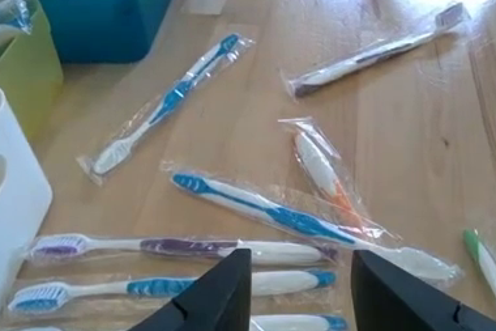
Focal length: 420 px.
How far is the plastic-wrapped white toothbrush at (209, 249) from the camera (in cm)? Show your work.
Physical size: about 18.7 cm
Edge pixels: (29, 249), (334, 250)
Size in pixels = sqrt((334 - 29)^2 + (250 - 249)^2) = 305 px
Depth = focal length * physical size / size in pixels = 420 * 18.7 / 305 = 25.8 cm
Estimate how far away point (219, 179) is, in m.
0.30
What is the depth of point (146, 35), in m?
0.38
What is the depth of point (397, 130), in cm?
31.8
